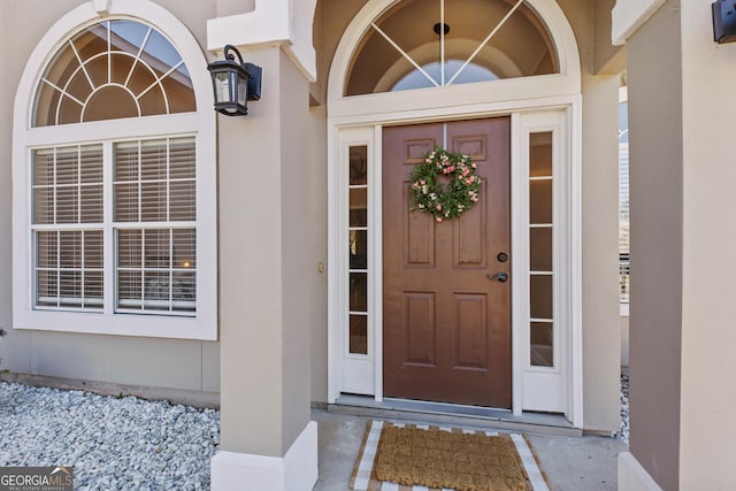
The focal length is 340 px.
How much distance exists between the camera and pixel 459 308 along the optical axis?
8.54ft

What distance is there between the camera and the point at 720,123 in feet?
4.04

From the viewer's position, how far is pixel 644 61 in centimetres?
149

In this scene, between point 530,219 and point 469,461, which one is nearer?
point 469,461

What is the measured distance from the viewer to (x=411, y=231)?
2.67m

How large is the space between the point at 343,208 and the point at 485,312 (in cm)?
135

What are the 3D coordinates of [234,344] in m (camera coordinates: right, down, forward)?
(-0.66, 0.49, 1.70)

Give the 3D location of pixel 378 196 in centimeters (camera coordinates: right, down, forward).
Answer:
(9, -39, 269)

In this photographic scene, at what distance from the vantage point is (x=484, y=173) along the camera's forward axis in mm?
2559

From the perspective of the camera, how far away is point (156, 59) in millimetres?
2805

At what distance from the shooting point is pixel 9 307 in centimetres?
314

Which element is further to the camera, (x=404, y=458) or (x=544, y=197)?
(x=544, y=197)

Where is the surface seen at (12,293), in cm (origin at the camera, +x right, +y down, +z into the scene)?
(-322, 44, 312)

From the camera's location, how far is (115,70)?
289 centimetres

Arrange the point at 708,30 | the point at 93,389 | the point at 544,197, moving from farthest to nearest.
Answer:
the point at 93,389 → the point at 544,197 → the point at 708,30

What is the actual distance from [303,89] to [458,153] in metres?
1.24

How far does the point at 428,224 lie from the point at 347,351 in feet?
3.93

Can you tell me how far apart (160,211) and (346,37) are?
2030 millimetres

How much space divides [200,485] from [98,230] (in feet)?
7.36

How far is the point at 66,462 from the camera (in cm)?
206

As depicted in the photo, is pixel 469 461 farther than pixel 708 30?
Yes

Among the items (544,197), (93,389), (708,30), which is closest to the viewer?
(708,30)

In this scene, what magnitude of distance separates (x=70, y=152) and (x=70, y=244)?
80 centimetres
